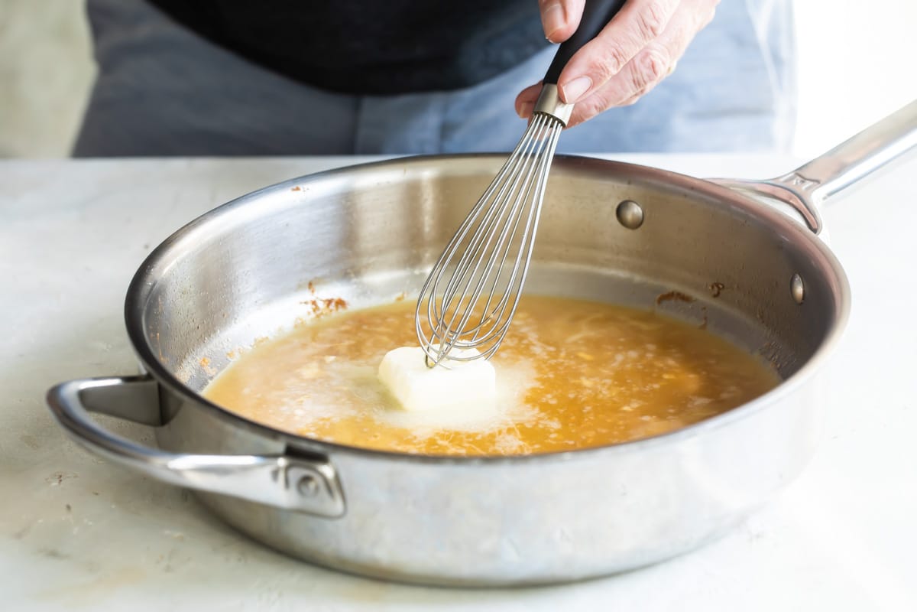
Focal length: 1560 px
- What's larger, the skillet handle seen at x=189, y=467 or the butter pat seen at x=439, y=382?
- the skillet handle
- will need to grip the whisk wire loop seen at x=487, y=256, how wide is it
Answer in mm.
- 36 mm
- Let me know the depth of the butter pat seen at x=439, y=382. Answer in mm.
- 610 mm
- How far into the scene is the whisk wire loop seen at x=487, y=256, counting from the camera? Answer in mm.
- 733 mm
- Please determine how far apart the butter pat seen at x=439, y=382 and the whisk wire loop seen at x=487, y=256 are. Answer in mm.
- 136 mm
